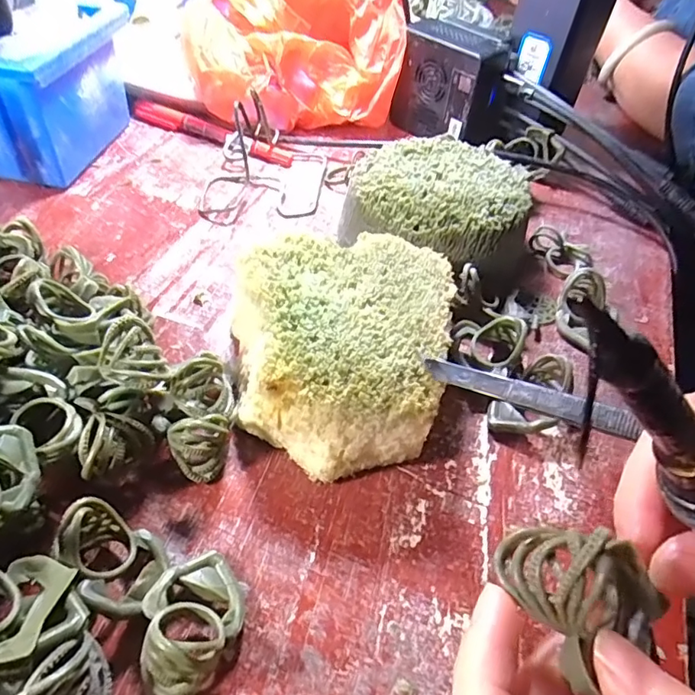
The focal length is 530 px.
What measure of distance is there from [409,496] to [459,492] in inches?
0.81

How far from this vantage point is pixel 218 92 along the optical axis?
38.3cm

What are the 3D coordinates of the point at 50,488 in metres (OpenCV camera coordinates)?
(-0.114, 0.054, 0.202)

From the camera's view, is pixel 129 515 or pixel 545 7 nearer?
pixel 129 515

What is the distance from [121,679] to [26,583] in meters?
0.042

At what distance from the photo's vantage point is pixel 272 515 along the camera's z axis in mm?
201

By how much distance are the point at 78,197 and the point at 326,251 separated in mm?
191

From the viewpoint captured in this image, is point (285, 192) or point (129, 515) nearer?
point (129, 515)

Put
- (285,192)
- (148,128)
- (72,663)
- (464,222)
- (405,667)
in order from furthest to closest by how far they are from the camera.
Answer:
(148,128), (285,192), (464,222), (405,667), (72,663)

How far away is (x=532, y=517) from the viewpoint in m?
0.209

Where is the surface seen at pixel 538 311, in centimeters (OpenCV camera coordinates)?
(10.6, -2.0, 29.2)

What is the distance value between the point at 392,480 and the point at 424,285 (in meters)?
0.086

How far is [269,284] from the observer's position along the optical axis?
0.228 meters

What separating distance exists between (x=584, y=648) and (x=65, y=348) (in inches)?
7.85

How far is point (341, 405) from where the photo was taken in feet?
0.636

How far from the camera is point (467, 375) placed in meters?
0.190

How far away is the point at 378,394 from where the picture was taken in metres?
0.195

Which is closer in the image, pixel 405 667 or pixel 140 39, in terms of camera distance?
pixel 405 667

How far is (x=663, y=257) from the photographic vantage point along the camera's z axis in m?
0.340

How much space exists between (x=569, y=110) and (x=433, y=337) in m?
0.252

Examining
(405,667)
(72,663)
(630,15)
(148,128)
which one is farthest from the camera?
(630,15)

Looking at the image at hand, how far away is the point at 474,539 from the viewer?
20.1 centimetres

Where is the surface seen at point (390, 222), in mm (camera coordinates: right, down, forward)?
(23, -67, 281)
